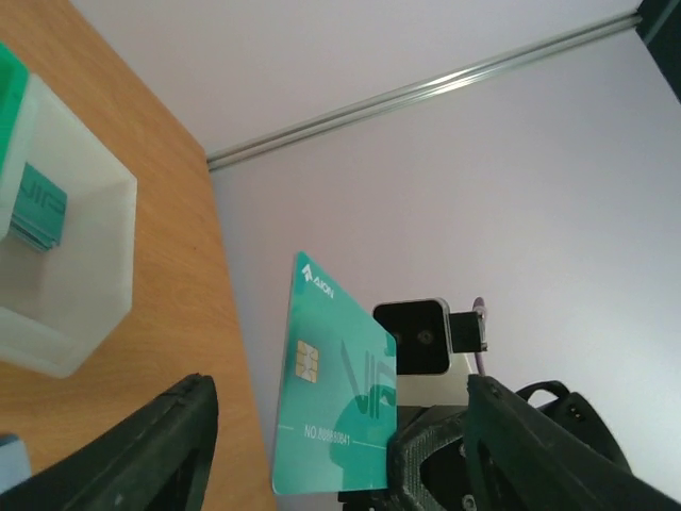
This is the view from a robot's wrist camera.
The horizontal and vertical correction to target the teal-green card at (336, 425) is 0.1 centimeters left and 1.6 centimeters down.
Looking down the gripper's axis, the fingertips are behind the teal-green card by 0.7 centimeters.
